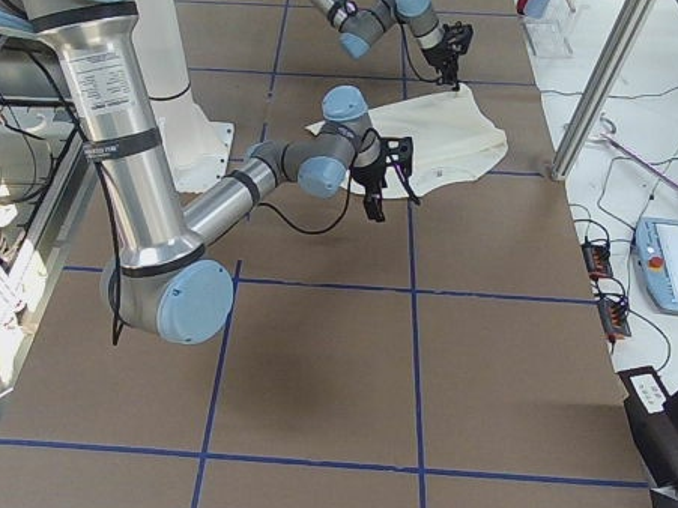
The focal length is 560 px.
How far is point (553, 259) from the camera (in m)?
1.287
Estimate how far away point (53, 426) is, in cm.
105.3
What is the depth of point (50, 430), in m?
1.048
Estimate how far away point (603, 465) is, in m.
1.010
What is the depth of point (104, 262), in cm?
127.1
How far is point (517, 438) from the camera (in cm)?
104.1
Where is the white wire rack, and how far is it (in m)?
(549, 33), 2.009 m
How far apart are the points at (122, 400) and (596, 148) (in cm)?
151.1
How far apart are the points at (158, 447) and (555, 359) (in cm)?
80.4
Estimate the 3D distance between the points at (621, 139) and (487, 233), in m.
0.717
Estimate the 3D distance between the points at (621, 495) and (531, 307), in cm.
41.0
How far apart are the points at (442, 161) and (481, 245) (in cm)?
29.2
